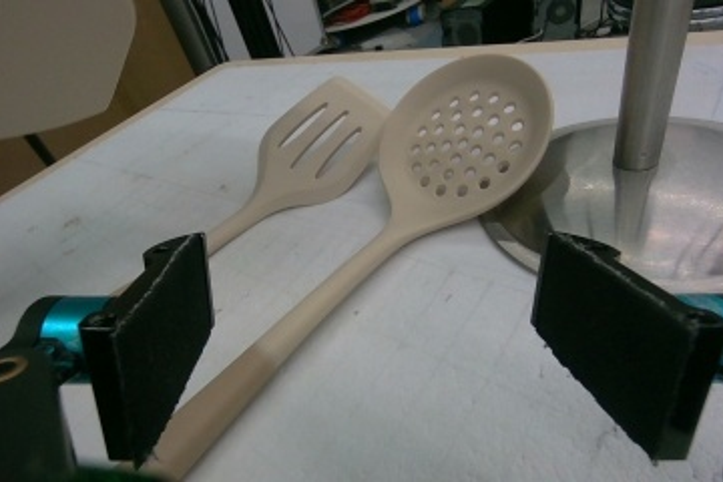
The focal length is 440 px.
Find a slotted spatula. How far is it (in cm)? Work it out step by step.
Position in the image: (314, 141)
Edges: (214, 252), (370, 96)
Span in the image = sqrt((370 - 214)**2 + (252 - 96)**2) = 221 px
Physical span ~ 15.4 cm
Distance = focal length * physical span / span in the image = 440 * 15.4 / 221 = 30.7 cm
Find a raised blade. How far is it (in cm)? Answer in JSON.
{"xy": [23, 65], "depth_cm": 21.5}
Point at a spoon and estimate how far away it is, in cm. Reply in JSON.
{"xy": [464, 131], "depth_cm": 25.3}
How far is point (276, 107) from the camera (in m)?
0.47
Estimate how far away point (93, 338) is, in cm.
6.3
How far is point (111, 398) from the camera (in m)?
0.07
